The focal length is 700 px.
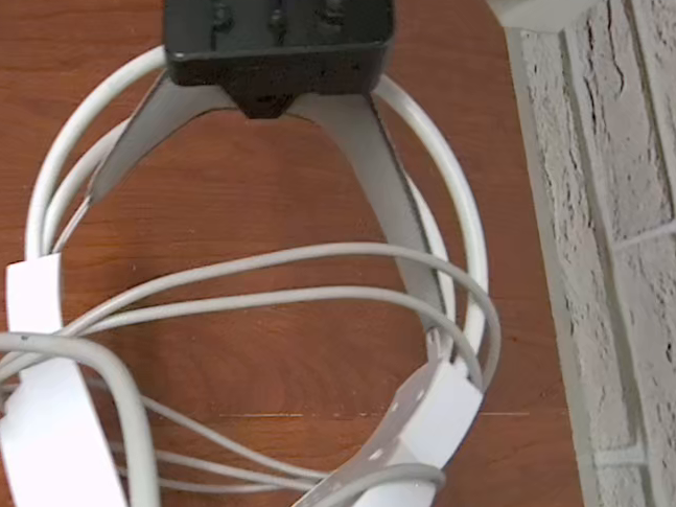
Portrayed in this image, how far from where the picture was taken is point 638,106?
1.896 feet

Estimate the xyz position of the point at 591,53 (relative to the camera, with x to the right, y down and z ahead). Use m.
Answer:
(0.171, -0.129, 0.612)

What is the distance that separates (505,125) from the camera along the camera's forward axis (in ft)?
1.923

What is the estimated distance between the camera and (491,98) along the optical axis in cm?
58.8

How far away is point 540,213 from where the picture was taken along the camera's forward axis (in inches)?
23.53

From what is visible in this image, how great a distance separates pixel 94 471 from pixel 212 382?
0.189m

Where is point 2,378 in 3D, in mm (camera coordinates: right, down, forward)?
(-112, 38, 214)

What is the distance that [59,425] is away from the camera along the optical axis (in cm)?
19.5

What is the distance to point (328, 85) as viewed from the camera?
0.232 m

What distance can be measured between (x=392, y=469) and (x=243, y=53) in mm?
127

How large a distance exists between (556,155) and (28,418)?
503 mm

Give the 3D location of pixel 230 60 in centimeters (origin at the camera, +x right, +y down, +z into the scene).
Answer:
(-3.4, -5.2, 21.4)

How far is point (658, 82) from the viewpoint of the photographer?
57.0 cm

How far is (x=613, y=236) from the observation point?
576 millimetres

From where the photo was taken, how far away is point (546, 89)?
2.085 feet
